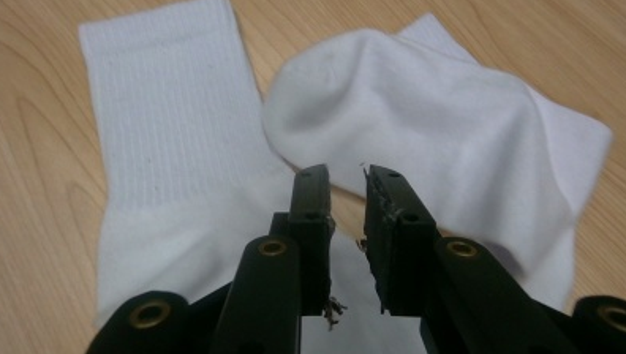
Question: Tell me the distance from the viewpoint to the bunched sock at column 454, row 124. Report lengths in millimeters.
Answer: 147 millimeters.

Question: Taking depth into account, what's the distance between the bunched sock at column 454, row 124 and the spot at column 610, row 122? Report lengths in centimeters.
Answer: 10.1 centimeters.

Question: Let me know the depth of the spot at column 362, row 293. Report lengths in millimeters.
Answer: 136 millimeters.

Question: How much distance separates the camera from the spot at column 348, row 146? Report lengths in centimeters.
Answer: 14.9 centimeters.

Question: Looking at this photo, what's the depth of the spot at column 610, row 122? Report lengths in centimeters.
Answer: 17.9 centimeters.

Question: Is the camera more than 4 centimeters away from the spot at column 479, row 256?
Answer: Yes.

